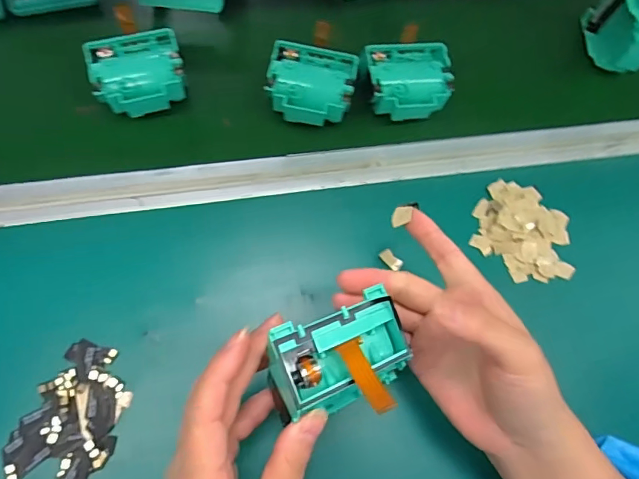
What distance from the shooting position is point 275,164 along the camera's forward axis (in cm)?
41.1

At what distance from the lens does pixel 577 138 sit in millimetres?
447

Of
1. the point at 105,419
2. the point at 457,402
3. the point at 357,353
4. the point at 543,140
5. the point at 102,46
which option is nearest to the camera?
the point at 357,353

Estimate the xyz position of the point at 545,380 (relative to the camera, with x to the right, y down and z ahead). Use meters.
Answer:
(0.126, 0.079, 0.257)

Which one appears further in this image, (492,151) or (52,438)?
(492,151)

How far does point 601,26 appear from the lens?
1.574ft

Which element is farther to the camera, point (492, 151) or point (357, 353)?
point (492, 151)

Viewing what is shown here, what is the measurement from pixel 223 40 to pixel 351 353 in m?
0.35

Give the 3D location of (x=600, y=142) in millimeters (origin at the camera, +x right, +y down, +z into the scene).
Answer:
(272, -94, 447)

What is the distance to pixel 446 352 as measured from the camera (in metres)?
0.30

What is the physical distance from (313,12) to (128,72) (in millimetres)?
208

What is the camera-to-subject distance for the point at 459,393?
0.30 metres

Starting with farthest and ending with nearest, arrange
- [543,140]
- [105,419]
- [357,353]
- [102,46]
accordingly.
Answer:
[543,140] → [102,46] → [105,419] → [357,353]

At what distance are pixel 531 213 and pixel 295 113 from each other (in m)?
0.23

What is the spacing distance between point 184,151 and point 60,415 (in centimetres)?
26.8

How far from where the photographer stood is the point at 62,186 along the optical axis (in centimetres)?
39.5

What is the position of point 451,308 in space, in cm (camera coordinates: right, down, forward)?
(6.9, 3.6, 24.3)

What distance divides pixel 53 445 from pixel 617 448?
38.8 cm

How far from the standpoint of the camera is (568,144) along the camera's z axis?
446 millimetres

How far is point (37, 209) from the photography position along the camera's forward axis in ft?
1.27

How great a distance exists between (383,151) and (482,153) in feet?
0.30

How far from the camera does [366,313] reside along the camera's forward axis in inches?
10.07
